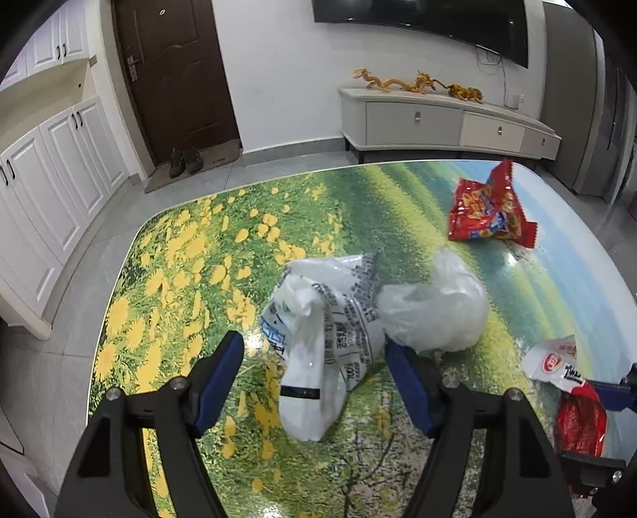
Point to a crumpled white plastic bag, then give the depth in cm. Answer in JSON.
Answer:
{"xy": [318, 339], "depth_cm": 9.9}

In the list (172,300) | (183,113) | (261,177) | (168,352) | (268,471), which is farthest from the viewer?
(183,113)

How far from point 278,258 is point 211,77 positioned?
1.985 meters

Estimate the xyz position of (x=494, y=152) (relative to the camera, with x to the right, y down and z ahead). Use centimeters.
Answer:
(115.0, -74.7, 111.9)

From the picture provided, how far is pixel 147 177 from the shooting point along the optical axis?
1.633 metres

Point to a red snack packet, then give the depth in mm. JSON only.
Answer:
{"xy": [485, 207], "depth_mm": 161}

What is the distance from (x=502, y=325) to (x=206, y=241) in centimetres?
24.3

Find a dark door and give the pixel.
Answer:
(171, 71)

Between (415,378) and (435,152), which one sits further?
(435,152)

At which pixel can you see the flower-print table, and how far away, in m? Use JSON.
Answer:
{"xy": [179, 255], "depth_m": 0.197}

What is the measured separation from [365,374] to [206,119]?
2.127 metres

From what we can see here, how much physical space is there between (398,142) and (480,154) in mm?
768

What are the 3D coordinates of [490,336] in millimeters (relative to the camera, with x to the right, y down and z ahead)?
(110, 42, 120)

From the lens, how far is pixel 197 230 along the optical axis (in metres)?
0.217

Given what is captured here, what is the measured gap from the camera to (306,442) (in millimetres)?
99

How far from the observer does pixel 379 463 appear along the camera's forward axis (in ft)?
0.285

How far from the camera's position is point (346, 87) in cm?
107.9

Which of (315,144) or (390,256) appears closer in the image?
(390,256)

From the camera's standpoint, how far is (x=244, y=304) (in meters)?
0.157

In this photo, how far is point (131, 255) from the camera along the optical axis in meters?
0.210

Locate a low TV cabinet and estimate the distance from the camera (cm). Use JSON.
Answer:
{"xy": [438, 119], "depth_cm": 97.6}

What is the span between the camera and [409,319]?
0.276ft
